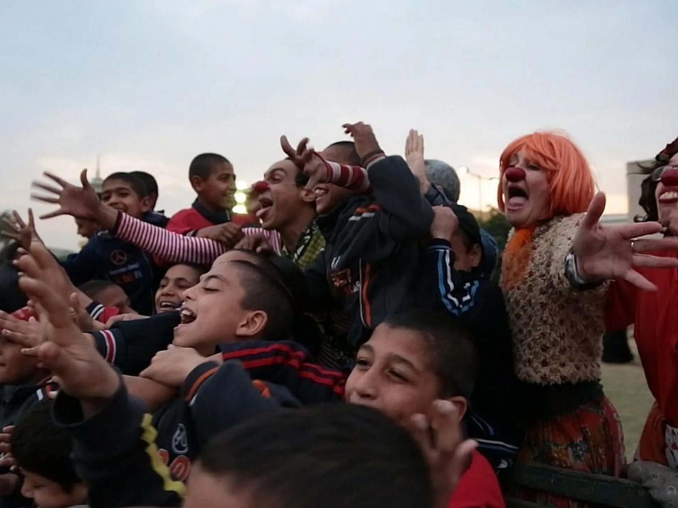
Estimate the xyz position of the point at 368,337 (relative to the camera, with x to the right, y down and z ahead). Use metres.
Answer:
(0.10, 0.28, 2.28)

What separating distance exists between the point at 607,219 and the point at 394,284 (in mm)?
16515

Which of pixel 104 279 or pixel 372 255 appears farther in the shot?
pixel 104 279

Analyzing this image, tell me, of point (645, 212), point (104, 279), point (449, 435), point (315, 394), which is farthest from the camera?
point (104, 279)

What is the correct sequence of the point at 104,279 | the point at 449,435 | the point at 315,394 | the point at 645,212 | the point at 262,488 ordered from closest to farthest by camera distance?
1. the point at 262,488
2. the point at 449,435
3. the point at 315,394
4. the point at 645,212
5. the point at 104,279

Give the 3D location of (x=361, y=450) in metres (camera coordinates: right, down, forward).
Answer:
(0.02, 0.21, 0.73)

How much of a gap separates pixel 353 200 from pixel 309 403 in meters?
0.88

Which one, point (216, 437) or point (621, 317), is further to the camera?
point (621, 317)

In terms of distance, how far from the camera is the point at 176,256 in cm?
329

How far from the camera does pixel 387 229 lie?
2.09m

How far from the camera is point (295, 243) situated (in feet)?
10.1

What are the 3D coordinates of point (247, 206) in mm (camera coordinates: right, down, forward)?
(-542, -280, 3965)

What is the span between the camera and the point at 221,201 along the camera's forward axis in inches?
174

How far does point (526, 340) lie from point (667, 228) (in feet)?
1.73

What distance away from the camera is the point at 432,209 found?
2.22 m

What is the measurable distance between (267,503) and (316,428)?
97 mm

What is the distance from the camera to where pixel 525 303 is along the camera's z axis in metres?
2.12

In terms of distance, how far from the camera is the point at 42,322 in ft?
4.68

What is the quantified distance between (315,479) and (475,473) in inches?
42.8

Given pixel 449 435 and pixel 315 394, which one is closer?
pixel 449 435

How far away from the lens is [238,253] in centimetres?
246

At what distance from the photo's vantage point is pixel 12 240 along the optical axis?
3.07 meters

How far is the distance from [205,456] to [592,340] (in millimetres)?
1658
